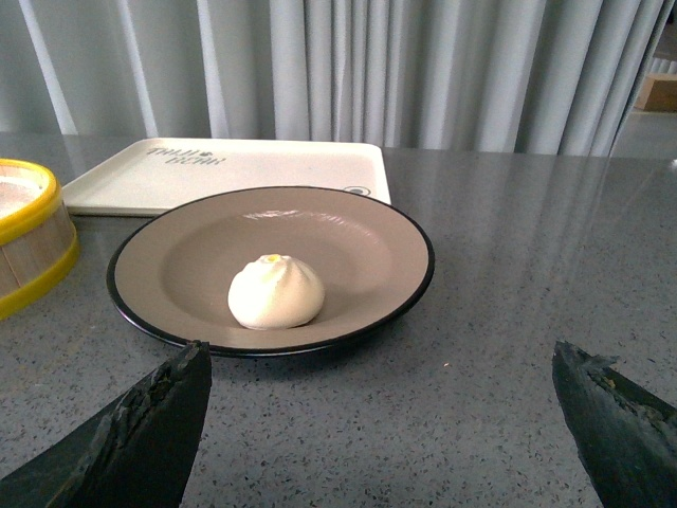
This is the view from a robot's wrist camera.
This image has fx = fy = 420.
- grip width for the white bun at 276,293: 2.2 in
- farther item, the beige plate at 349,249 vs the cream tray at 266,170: the cream tray
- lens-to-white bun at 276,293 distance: 9.3 in
